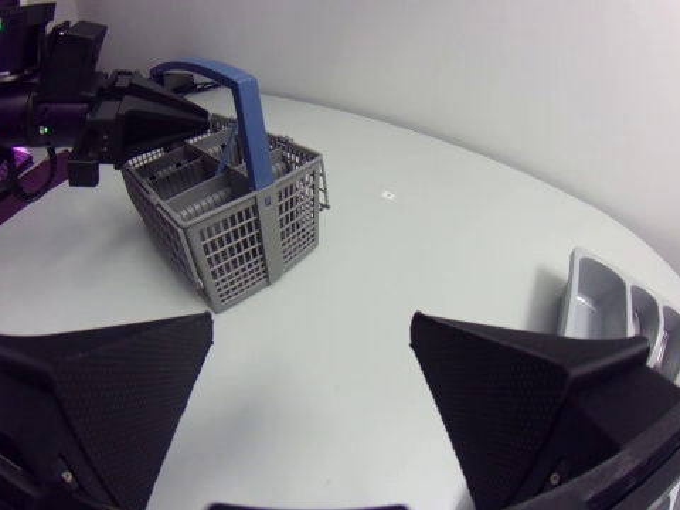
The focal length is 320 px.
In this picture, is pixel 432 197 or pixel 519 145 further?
pixel 519 145

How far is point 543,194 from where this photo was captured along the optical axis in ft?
1.614

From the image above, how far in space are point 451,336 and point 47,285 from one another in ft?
1.548

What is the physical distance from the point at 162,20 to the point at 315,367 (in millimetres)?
1382

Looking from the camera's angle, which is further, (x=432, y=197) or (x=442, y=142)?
(x=442, y=142)

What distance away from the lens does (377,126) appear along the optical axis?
0.655 m

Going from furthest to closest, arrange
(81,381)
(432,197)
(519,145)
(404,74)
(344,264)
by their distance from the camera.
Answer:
(404,74) → (519,145) → (432,197) → (344,264) → (81,381)

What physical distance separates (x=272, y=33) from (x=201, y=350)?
0.877 meters

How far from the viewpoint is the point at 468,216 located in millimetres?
431

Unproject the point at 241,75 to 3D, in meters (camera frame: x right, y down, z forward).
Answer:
(-0.068, -0.127, 0.195)

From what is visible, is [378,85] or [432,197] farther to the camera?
[378,85]

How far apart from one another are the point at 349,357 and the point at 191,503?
0.604 ft

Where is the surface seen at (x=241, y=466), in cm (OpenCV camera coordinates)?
(-7.0, 16.2, 19.7)

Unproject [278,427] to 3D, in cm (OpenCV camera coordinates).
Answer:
(-4.6, 13.6, 22.5)

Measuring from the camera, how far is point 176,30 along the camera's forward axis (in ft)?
2.891

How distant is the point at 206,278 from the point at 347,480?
20.0cm

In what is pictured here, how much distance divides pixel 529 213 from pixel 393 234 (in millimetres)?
245

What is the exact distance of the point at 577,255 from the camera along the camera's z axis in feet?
0.964

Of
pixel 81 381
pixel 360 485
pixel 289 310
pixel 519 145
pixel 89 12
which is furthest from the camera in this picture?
pixel 89 12

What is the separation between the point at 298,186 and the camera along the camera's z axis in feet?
0.942

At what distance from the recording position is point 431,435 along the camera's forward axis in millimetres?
222

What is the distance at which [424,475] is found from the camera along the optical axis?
0.198 metres

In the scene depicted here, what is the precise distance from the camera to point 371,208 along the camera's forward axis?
43.5 centimetres
